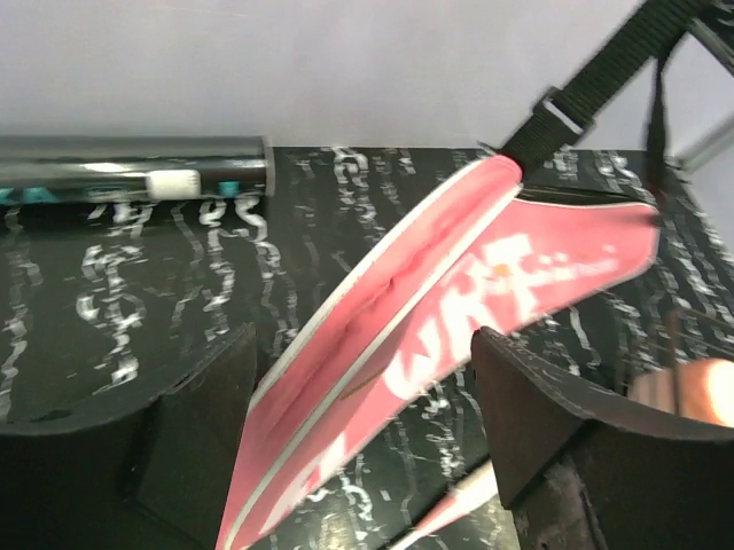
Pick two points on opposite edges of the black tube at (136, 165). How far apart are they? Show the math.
Physical size ~ 6.1 cm
Opposite edges: (136, 138), (136, 201)
Size in pixels = 201 - 138 = 63 px
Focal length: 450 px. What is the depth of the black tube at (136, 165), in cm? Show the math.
Depth = focal length * physical size / size in pixels = 450 * 6.1 / 63 = 43.6 cm
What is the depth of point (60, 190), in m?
0.412
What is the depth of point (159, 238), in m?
0.460
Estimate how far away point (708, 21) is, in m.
0.175
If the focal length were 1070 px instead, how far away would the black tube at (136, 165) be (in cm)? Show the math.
Depth = focal length * physical size / size in pixels = 1070 * 6.1 / 63 = 103.6 cm
